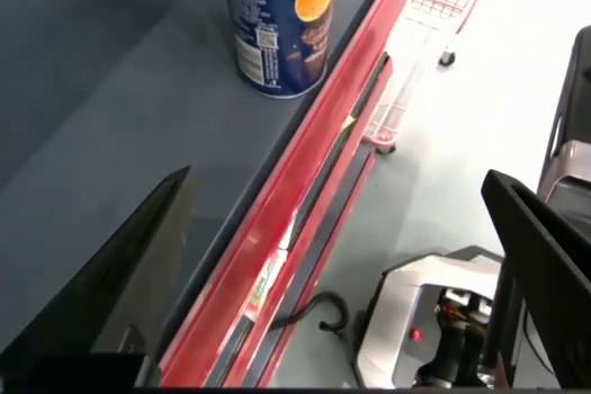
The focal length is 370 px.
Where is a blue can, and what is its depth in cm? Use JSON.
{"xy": [281, 17], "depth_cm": 21.3}
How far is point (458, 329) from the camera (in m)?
0.976
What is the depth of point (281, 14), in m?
0.211
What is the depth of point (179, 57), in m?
0.287
